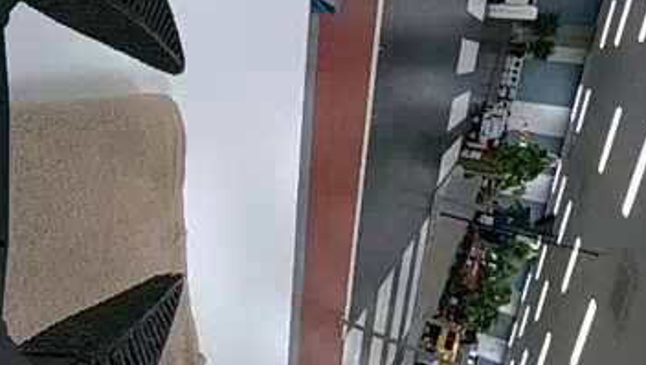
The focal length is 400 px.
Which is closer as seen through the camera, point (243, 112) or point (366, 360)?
point (243, 112)

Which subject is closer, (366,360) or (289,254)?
(289,254)

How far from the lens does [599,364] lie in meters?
4.92

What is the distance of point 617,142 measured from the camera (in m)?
6.41

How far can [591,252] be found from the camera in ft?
20.71

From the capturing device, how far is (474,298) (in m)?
9.78

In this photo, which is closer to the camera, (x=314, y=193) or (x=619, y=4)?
(x=314, y=193)

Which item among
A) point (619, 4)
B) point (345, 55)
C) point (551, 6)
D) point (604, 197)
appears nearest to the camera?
point (345, 55)

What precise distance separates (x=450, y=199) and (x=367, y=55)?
509.9 centimetres

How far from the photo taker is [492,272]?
10.51 metres

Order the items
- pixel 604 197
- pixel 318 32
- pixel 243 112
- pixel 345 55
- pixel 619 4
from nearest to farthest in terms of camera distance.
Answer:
1. pixel 243 112
2. pixel 318 32
3. pixel 345 55
4. pixel 604 197
5. pixel 619 4

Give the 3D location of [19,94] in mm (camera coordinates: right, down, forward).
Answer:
(-183, -53, 245)

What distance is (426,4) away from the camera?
12.616ft

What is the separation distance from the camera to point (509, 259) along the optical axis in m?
10.58

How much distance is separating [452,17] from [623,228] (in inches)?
144.07

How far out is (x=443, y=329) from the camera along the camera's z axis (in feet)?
25.10

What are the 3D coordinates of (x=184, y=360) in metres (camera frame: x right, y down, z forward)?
(-0.140, 0.180, 0.411)

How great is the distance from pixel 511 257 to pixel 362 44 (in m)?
9.73

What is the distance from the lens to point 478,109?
902.0 centimetres

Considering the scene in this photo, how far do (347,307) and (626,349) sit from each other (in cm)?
324.3

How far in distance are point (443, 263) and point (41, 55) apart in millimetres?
8885

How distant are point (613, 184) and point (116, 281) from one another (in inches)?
295.17

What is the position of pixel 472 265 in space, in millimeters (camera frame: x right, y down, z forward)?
(3937, 2172, 10316)
